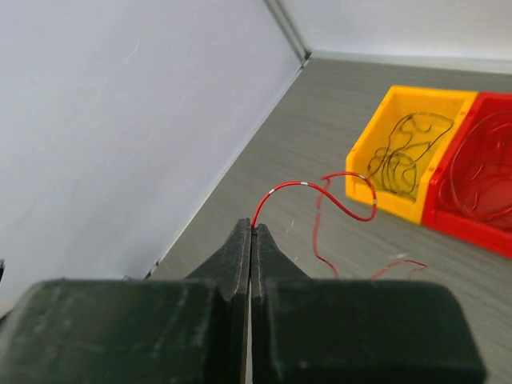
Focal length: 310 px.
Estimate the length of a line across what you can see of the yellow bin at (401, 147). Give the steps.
Real size: about 17.7 cm
Edge pixels: (377, 203), (428, 89)
Size in pixels = sqrt((428 - 377)^2 + (203 - 89)^2) = 125 px
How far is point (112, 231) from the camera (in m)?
0.685
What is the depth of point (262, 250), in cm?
10.5
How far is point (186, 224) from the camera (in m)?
0.730
